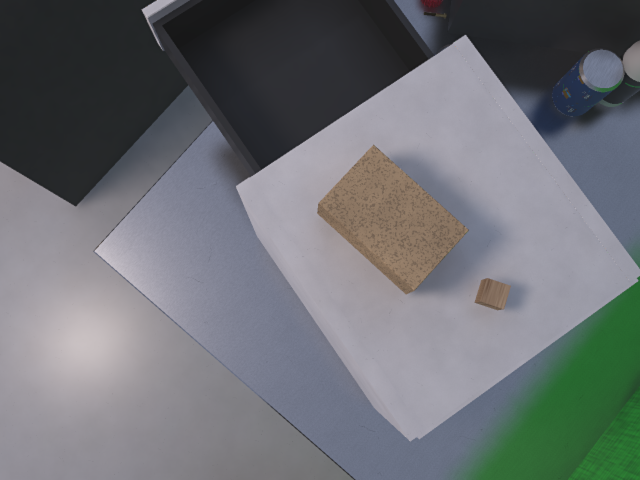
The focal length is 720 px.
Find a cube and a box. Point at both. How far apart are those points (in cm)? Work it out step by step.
Cube: at (492, 294), depth: about 71.9 cm
Box: at (391, 220), depth: about 69.3 cm
Difference in the image plane: about 12.7 cm
Depth difference = 71.9 - 69.3 = 2.6 cm
Total distance = sqrt(difference in the image plane^2 + depth difference^2) = sqrt(12.7^2 + 2.6^2) = 13.0 cm
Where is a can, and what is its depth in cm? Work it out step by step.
Location: (588, 82)
Opposite edges: (560, 111), (616, 55)
Size in the image = sqrt((616 - 560)^2 + (111 - 55)^2) = 79 px
Physical size: about 12.4 cm
Distance from the camera = focal length * physical size / size in the image = 720 * 12.4 / 79 = 113.0 cm
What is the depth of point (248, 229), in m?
1.11
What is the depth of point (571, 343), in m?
1.10
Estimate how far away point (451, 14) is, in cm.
114.7
